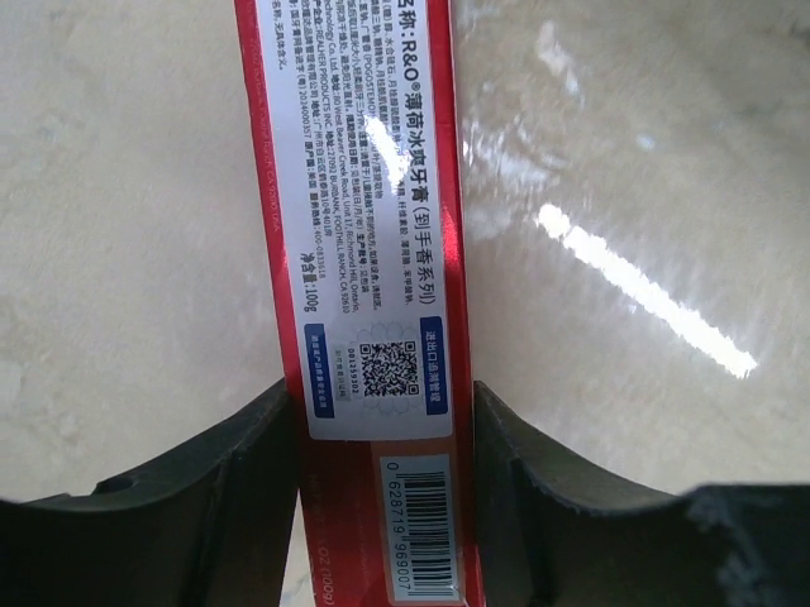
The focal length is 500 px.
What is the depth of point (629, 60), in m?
0.14
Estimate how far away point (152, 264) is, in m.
0.17
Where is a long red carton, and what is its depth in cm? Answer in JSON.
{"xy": [349, 76], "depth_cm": 10.7}
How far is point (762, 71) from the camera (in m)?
0.14
